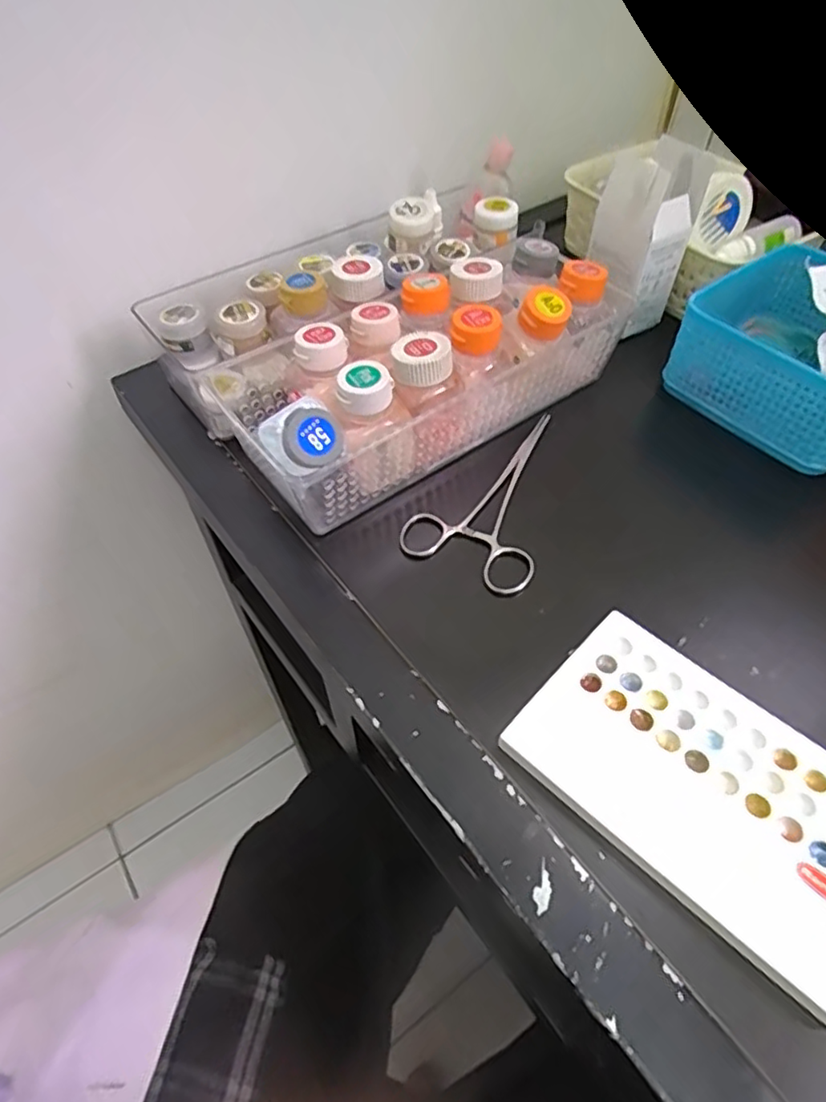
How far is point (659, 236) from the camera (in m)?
0.43
